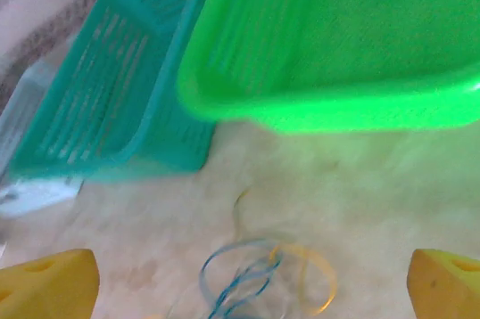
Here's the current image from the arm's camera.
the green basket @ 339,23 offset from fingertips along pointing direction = 29.9 cm
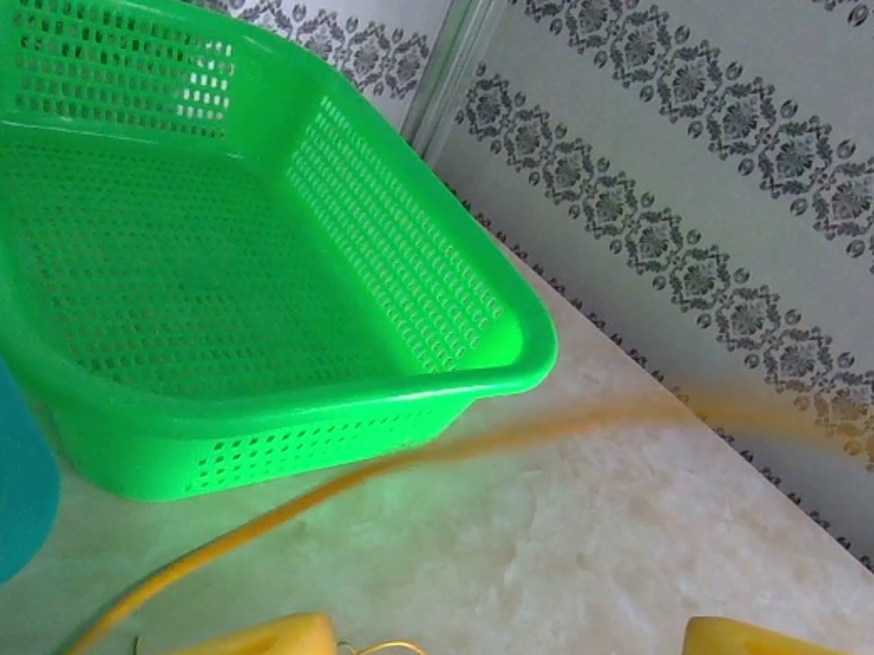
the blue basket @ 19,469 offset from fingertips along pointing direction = 7.4 cm
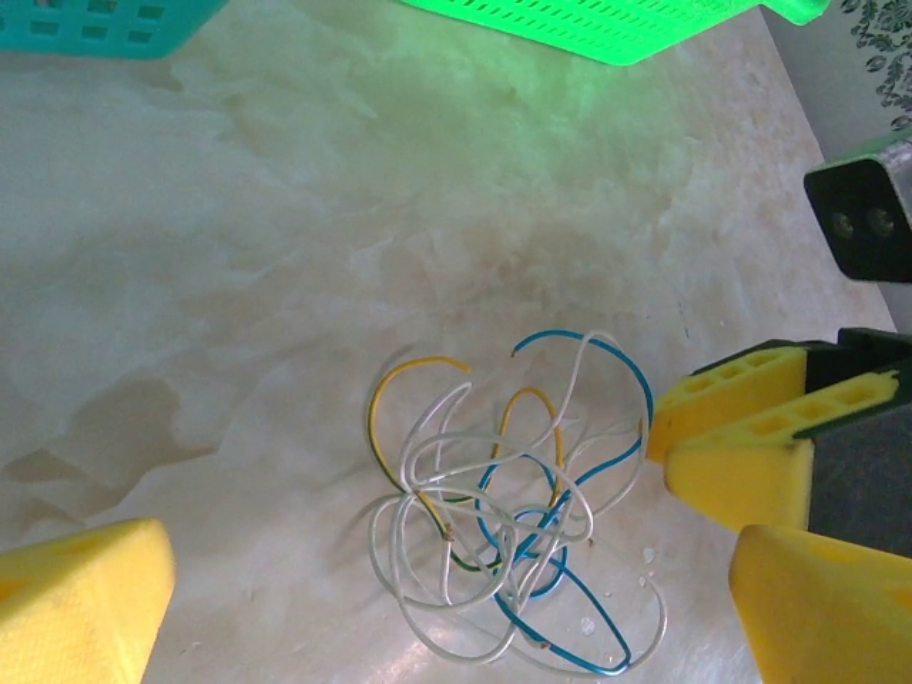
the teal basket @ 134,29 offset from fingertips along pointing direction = 9.5 cm
